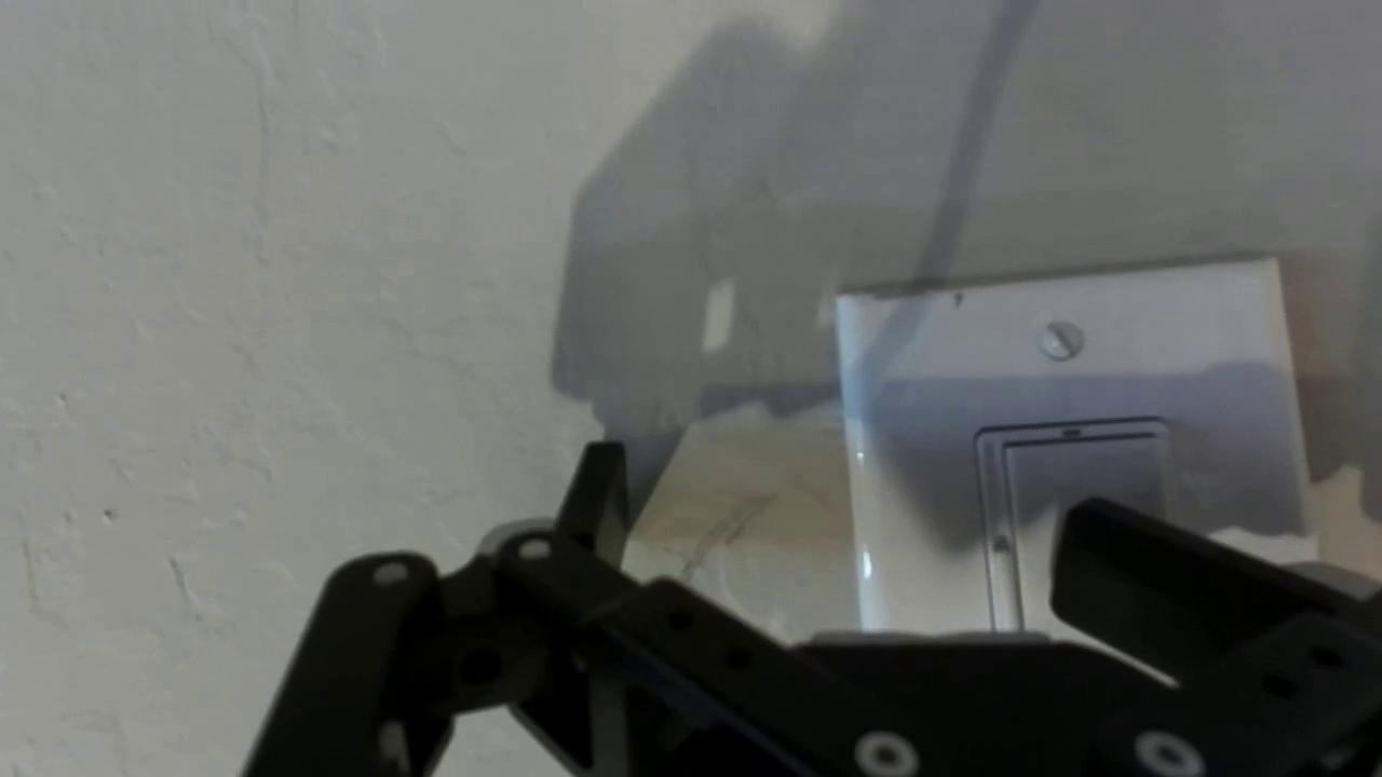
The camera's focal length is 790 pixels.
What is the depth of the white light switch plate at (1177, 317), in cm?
13.4
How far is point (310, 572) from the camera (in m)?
0.167
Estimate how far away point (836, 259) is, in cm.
15.6
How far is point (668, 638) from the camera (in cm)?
8.7
